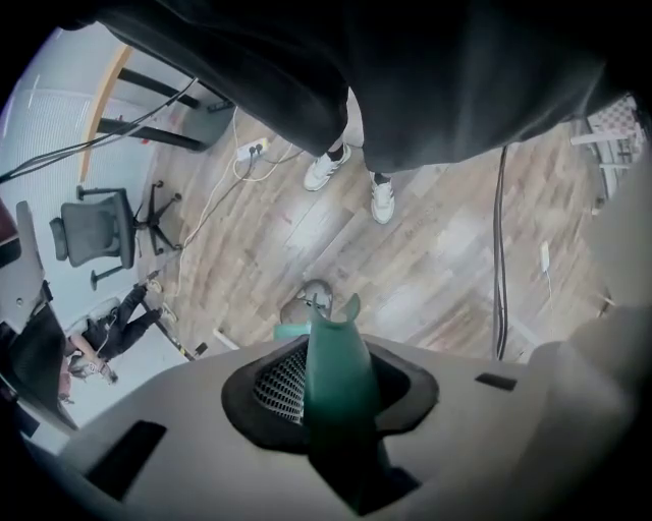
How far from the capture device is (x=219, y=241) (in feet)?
2.978

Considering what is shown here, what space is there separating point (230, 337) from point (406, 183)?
1.736 m

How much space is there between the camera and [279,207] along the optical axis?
2.588 ft

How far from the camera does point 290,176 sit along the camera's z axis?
0.735 m

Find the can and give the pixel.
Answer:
(309, 297)

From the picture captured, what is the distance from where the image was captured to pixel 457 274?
0.740 meters

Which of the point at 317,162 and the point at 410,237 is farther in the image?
the point at 410,237

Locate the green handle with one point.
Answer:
(336, 388)

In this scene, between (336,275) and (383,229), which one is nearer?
(383,229)

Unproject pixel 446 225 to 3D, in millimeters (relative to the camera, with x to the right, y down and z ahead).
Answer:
(635, -188, 683)

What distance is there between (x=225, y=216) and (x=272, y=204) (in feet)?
1.146

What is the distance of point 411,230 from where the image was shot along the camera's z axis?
0.723 m

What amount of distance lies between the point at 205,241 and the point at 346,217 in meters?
0.992

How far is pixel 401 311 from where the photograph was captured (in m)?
0.853

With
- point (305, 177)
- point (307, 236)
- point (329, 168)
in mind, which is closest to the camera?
point (329, 168)

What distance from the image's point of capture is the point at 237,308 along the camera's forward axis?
104.2cm

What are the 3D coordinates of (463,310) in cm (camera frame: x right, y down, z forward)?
(90.1, 33.3, 79.3)

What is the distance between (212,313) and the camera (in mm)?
1127

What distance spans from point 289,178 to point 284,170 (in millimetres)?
55
